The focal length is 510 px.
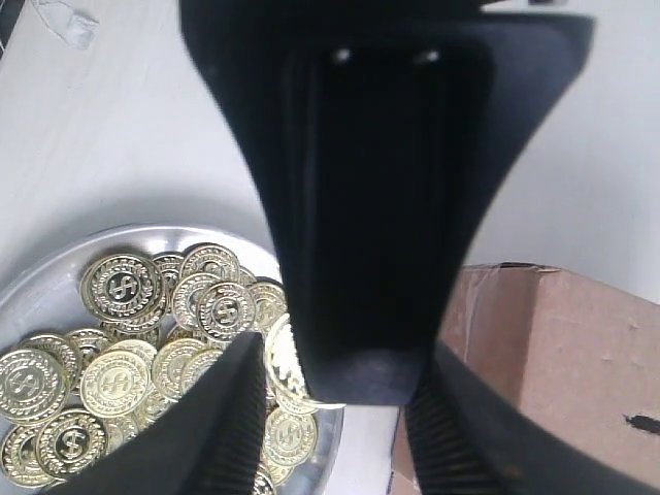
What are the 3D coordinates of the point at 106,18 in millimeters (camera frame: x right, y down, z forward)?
(-123, -114, 285)

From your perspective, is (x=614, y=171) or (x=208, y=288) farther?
(x=614, y=171)

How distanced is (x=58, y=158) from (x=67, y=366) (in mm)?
107

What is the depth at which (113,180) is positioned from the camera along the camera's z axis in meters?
0.28

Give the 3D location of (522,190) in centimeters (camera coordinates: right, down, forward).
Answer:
(14.3, -2.5, 37.7)

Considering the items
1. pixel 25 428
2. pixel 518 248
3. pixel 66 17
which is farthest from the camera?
pixel 518 248

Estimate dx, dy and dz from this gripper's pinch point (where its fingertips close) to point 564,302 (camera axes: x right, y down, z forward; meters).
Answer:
(0.114, 0.005, 0.131)

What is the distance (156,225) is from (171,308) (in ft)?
0.15

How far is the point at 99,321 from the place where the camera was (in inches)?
10.41

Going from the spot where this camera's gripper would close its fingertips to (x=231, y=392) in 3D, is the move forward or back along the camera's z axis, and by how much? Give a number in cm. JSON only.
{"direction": "back", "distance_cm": 3.2}

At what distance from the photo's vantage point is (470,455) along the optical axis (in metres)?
0.07

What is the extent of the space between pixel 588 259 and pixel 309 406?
0.795ft

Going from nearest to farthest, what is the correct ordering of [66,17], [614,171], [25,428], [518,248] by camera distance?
[25,428] < [66,17] < [518,248] < [614,171]

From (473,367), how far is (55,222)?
23.1 centimetres

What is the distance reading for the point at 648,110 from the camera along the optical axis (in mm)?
434

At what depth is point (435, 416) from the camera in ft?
0.30

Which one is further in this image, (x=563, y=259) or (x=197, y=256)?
(x=563, y=259)

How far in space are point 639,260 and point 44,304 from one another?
41.9 cm

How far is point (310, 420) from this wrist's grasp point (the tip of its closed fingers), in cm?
19.2

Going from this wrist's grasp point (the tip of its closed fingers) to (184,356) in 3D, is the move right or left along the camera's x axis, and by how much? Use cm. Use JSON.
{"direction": "left", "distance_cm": 8.0}

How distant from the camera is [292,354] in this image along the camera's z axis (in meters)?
0.30

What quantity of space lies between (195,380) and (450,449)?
220mm

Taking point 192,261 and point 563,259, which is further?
point 563,259

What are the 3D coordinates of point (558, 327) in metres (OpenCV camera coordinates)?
(0.111, 0.050, 0.248)

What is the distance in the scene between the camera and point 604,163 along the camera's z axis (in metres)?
0.41

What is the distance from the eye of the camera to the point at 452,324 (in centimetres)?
30.0

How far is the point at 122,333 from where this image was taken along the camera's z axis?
26.8 cm
